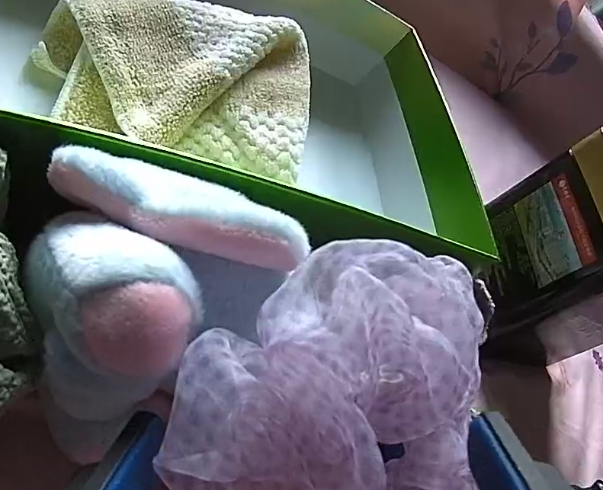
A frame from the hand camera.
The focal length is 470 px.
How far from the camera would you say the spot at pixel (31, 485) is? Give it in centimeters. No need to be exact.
About 12 cm.
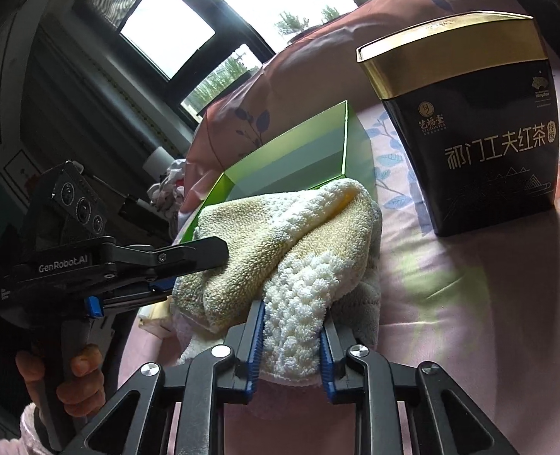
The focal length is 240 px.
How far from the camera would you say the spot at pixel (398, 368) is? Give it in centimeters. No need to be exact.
About 7 cm.
